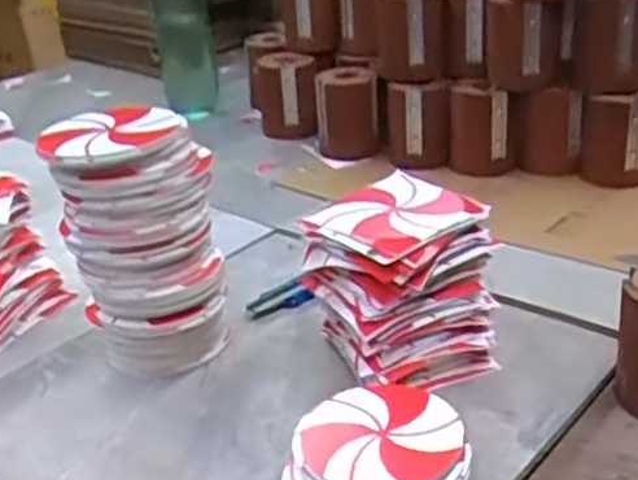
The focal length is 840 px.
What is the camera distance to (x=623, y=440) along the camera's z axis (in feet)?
1.89

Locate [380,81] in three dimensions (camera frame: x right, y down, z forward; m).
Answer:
(0.075, -0.193, 1.020)

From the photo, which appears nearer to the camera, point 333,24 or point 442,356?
point 442,356

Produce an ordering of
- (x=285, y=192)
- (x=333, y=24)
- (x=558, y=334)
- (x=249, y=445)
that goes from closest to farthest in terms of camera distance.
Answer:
(x=249, y=445)
(x=558, y=334)
(x=285, y=192)
(x=333, y=24)

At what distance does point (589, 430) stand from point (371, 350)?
166 mm

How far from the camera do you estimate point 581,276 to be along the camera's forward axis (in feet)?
2.47

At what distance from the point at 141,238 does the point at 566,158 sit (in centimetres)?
52.9

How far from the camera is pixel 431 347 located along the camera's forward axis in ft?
2.02

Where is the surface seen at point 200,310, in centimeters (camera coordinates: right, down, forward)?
(-9.0, 5.4, 63.7)

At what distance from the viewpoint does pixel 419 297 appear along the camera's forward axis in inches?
23.65

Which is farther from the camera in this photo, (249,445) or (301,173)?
(301,173)

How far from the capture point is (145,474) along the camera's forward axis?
0.58 metres

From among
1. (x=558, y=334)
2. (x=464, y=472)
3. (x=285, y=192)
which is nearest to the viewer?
(x=464, y=472)

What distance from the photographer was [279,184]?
1003 millimetres

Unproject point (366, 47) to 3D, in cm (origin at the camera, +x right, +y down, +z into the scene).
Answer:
(6.3, -25.4, 110.6)

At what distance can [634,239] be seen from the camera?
3.198 ft

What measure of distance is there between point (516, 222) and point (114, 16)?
2.610ft

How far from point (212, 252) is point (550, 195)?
1.625 feet

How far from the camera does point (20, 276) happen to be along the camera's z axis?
0.75m

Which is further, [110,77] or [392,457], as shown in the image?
[110,77]

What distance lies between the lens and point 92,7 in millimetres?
1471

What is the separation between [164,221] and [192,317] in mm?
83

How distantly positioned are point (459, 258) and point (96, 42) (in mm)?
1071
